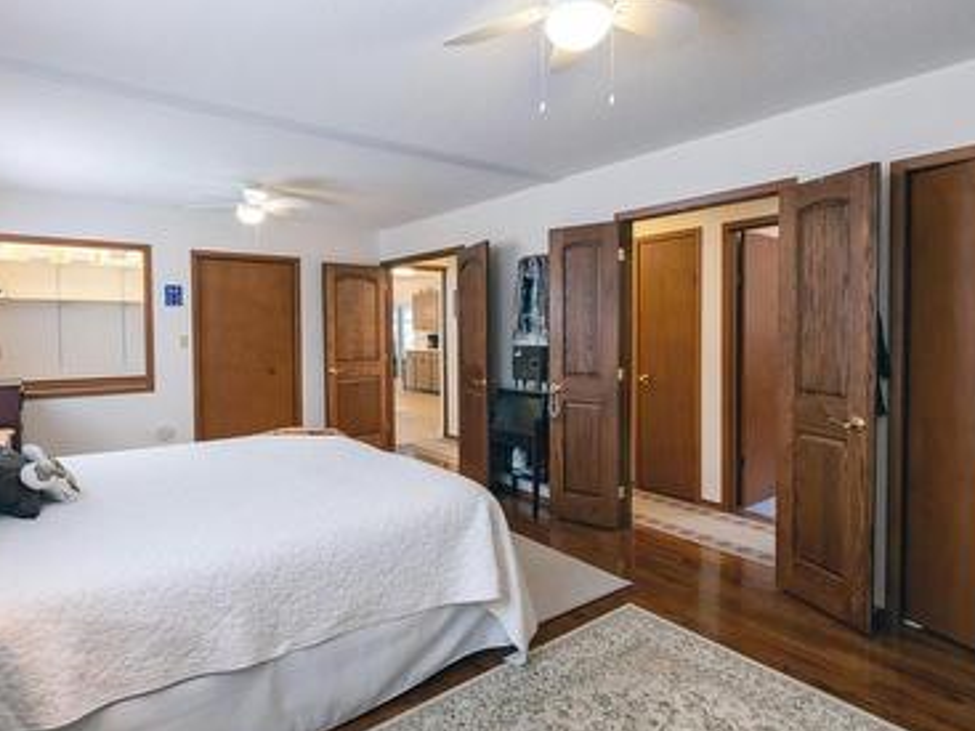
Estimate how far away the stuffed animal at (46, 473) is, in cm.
208.4
